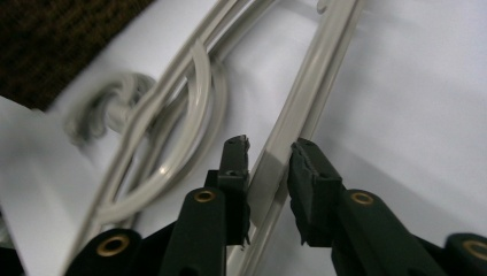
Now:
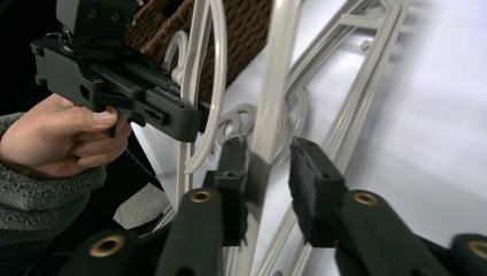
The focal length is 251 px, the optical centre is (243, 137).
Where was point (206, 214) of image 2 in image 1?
on the gripper
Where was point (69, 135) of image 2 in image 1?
out of view
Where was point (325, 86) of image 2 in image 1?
[259, 60]
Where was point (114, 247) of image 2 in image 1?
on the gripper
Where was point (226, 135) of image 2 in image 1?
[108, 114]
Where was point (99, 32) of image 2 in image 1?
out of view
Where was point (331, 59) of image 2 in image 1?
[269, 18]
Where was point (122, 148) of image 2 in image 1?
out of view
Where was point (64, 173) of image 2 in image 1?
out of view
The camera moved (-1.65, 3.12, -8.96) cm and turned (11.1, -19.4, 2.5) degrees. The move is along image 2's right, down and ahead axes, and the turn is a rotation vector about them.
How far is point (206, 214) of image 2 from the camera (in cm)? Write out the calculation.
Match in image 1: it moves with the camera, so can't triangulate
Depth by eye ~ 6.5 cm
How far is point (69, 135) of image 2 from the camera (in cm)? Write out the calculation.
Match in image 1: out of view, so can't triangulate
Depth by eye ~ 19.2 cm
